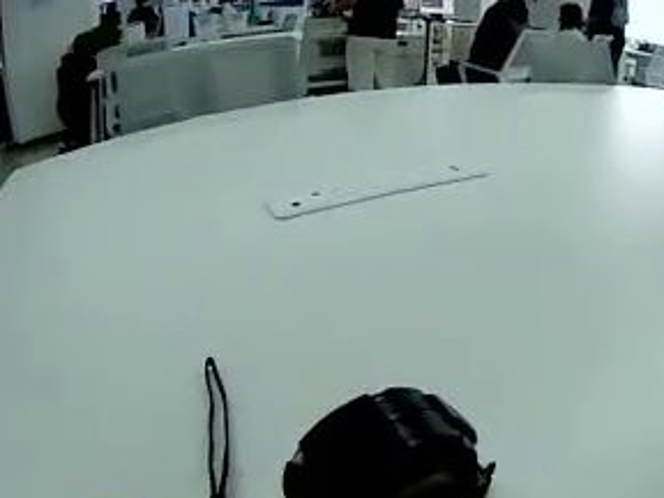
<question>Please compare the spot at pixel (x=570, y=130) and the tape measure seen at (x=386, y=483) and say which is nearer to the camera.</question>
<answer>The tape measure seen at (x=386, y=483).</answer>
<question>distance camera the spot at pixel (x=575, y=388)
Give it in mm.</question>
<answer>~287 mm.</answer>
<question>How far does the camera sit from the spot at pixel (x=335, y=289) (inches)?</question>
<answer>~16.3 in.</answer>
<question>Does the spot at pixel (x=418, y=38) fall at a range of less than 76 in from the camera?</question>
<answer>No.</answer>
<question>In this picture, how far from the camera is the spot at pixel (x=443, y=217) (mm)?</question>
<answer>~522 mm.</answer>
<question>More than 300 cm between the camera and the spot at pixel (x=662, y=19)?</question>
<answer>Yes.</answer>
